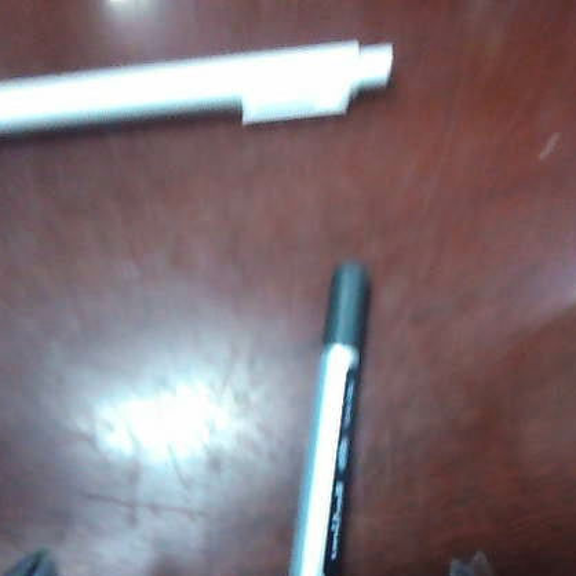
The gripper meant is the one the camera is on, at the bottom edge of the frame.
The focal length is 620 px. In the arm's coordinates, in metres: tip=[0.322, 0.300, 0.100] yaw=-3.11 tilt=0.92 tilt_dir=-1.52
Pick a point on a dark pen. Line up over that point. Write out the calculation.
Dark pen: at (325, 455)
Spot straight below the gripper: (273, 572)
Offset right in the picture ≈ 0.012 m
Offset up in the picture ≈ 0.026 m
Picture right, in the arm's axes = (cos(yaw), sin(yaw)) = (cos(-3.11), sin(-3.11)) = (-1.000, -0.032)
Picture up, in the arm's axes = (-sin(yaw), cos(yaw)) = (0.032, -1.000)
Move = offset right · picture right + offset up · picture up = 0.012 · (-1.000, -0.032) + 0.026 · (0.032, -1.000) = (-0.011, -0.026) m
Goal = tip + move = (0.322, 0.300) + (-0.011, -0.026) = (0.311, 0.274) m
Distance to move = √((-0.011)² + (-0.026)²) = 0.028 m
Lined up before moving (within 0.02 m)? 0.028 ≥ 0.02, so no
